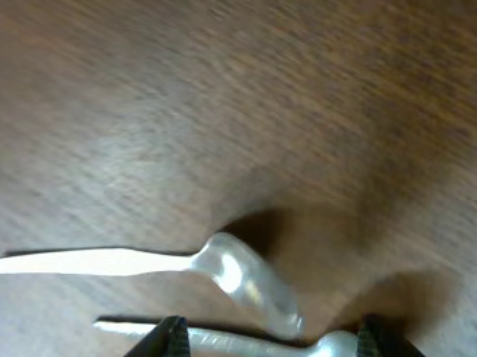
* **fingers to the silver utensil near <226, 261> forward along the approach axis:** 3.1 centimetres
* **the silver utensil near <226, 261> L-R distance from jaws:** 1.4 centimetres to the left
